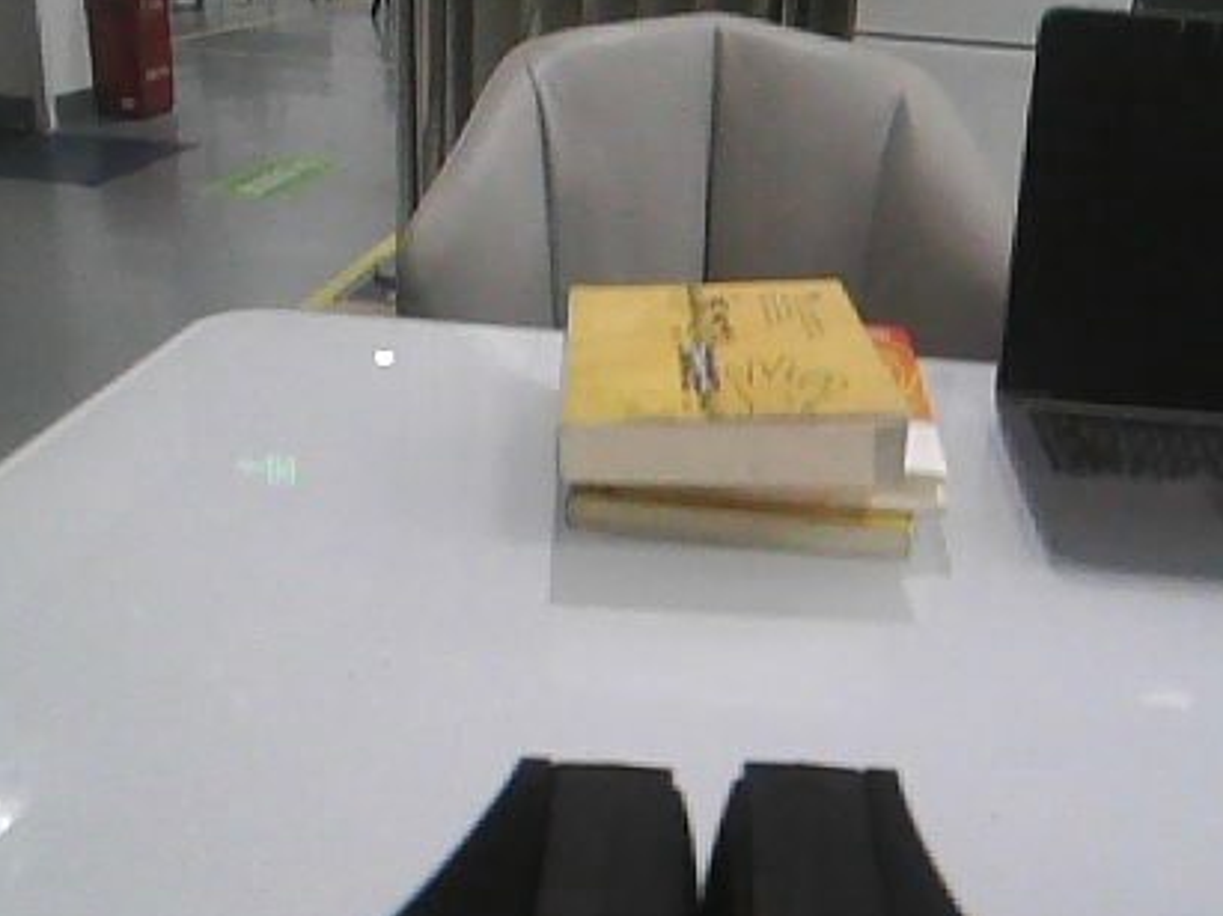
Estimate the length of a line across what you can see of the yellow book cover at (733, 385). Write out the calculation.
Physical span: about 14.8 cm
Endpoints: (563, 385), (900, 385)
Span in pixels = 900 - 563 = 337 px
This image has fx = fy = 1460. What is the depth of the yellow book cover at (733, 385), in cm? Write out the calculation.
Depth = focal length * physical span / span in pixels = 1460 * 14.8 / 337 = 64.1 cm
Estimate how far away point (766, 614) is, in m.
0.58
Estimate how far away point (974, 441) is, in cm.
77.2
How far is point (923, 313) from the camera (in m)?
1.11
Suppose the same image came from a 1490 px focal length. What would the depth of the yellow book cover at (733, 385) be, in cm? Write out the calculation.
Depth = focal length * physical span / span in pixels = 1490 * 14.8 / 337 = 65.4 cm
